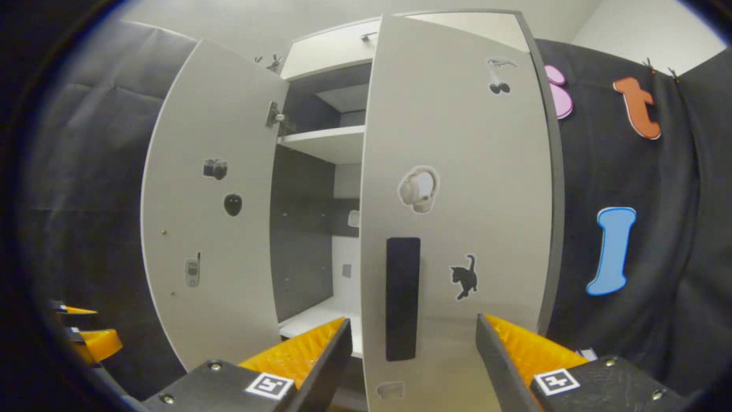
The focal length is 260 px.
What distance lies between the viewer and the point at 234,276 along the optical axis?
0.403 meters

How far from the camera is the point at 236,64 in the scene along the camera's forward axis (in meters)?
0.347

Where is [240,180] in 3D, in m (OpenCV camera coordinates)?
(-0.235, -0.054, 0.423)

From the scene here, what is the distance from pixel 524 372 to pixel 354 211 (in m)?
0.651

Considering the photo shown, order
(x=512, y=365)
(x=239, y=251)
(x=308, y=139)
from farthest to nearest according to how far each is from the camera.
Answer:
1. (x=308, y=139)
2. (x=239, y=251)
3. (x=512, y=365)

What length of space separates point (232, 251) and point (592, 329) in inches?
39.78

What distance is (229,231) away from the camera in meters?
0.401

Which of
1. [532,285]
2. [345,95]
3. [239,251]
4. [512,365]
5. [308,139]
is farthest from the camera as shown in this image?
[345,95]

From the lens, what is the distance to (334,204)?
73.1cm

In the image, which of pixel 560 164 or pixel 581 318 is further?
pixel 581 318

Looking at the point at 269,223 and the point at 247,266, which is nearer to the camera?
the point at 247,266

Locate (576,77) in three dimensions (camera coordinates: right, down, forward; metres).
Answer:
(0.631, -0.481, 0.475)

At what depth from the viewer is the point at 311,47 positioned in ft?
1.540

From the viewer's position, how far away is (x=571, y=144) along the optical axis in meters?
0.506

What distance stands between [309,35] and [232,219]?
0.514m

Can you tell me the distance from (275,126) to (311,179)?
20.3 centimetres

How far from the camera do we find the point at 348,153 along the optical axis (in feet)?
1.985

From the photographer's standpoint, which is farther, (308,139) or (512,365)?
(308,139)

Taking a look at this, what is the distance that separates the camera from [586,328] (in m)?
0.462

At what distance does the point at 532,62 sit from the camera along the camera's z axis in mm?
281

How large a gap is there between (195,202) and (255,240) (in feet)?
0.532

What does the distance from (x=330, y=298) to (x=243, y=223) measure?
417mm

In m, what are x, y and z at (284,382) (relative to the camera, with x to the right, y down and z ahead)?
(-0.036, 0.075, 0.070)
